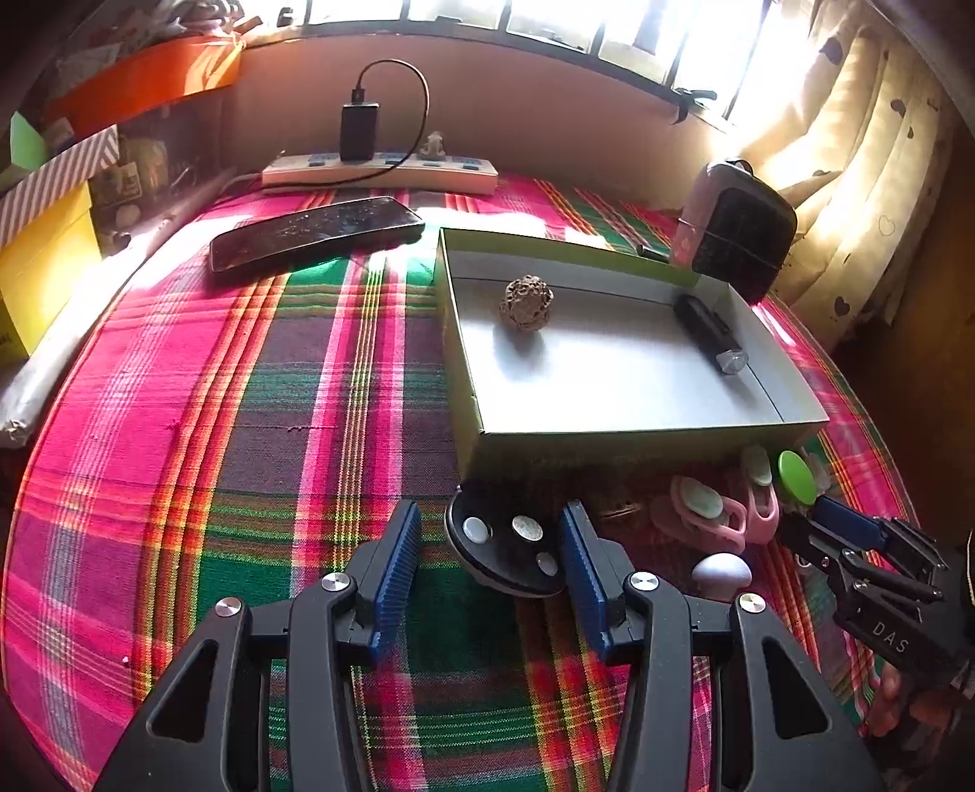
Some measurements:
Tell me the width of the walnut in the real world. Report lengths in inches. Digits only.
0.9
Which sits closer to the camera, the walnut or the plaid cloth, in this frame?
plaid cloth
